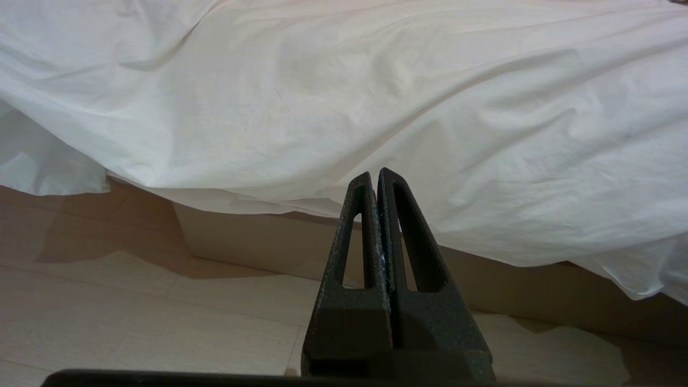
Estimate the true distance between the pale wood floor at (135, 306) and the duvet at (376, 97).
77.3 cm.

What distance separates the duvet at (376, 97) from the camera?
45.2 cm.

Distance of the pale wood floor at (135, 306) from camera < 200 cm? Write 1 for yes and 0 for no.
1

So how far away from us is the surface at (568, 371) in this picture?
78.8 cm.

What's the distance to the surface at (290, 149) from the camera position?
44.8 cm.

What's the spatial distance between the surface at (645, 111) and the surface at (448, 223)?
28.0 cm.

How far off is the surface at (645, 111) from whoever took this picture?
44.0 cm.

